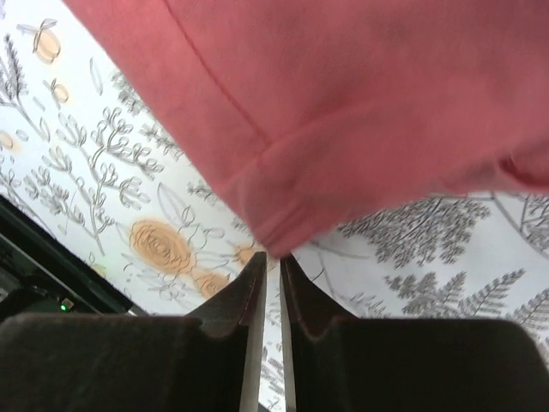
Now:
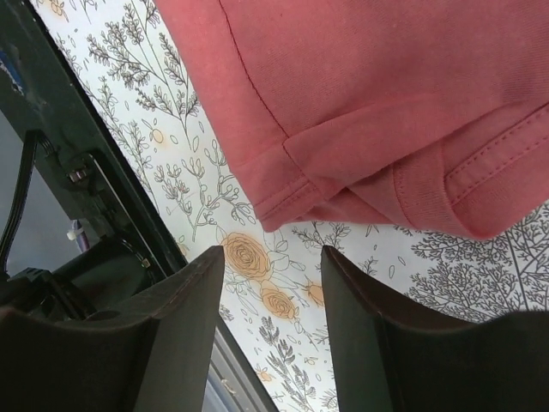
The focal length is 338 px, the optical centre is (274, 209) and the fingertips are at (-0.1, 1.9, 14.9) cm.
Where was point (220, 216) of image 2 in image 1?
[113, 210]
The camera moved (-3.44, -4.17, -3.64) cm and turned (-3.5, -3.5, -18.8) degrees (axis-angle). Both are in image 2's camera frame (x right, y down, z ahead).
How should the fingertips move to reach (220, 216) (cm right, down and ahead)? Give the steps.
In image 1: (113, 210)
Lens distortion: small
Corrected for the turn = (113, 210) rotated by (3.5, 3.5, 18.8) degrees = (148, 142)
Disparity in y = 142 − 216 = -74 px
Pixels from centre = 142 − 209 = -67 px
Depth = (focal length × move down − pixels from centre × move ahead) / disparity = (338 × (-4.17) − (-67) × (-3.64)) / (-74) = (-1409.46 − 243.88) / (-74) = -1653.34 / (-74) = 22.3 cm
Right of the camera = (x − centre x) × depth / focal length = (220 − 274) × 22.3 / 338 = -3.6 cm
Down from the camera = (y − centre y) × depth / focal length = (216 − 209) × 22.3 / 338 = 0.5 cm
Offset = (right, down, depth) − fingertips = (-3.6, 0.5, 22.3) − (-0.1, 1.9, 14.9) = (-3.5, -1.4, 7.4) cm
Would the fingertips close on that exact spot? no
